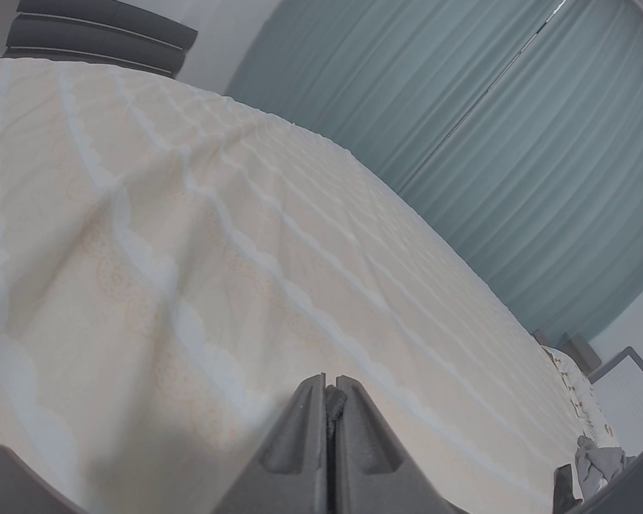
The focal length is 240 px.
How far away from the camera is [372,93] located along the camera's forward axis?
1269 mm

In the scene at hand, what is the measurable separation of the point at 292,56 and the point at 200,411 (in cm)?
201.9

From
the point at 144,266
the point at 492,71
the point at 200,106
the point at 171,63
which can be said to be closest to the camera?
the point at 144,266

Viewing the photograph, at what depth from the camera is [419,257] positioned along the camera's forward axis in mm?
459

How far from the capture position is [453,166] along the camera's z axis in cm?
118.8

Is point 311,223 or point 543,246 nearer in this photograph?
point 311,223

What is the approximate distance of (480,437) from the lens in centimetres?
16.3

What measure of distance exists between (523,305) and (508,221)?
0.565 metres

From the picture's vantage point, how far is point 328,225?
0.285m

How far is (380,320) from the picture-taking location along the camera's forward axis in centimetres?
20.6

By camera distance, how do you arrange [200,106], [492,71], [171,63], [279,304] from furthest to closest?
[171,63]
[492,71]
[200,106]
[279,304]

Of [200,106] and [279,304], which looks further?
[200,106]

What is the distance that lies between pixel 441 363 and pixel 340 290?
0.136 metres

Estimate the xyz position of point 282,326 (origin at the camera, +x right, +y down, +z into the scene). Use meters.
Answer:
(-0.023, 0.041, 0.136)

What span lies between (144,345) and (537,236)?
1.650 meters

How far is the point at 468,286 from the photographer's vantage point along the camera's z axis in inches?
24.34

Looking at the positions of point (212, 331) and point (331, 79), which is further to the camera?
point (331, 79)

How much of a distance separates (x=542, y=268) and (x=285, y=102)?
80.02 inches

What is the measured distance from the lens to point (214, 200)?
0.179 metres

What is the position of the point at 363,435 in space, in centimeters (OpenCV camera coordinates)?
(1.2, 5.1, 5.8)

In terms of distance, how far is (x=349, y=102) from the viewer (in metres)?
1.349

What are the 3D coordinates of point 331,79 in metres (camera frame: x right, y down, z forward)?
(0.058, -1.174, 1.349)

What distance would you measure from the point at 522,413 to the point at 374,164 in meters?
1.391
